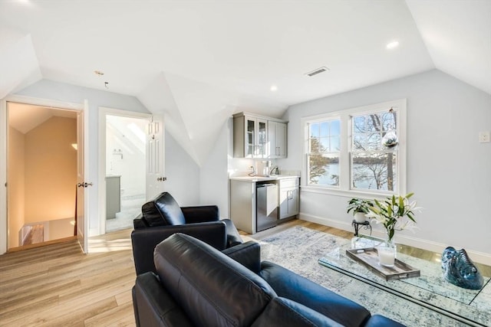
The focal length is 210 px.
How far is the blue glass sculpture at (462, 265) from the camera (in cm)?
142.6
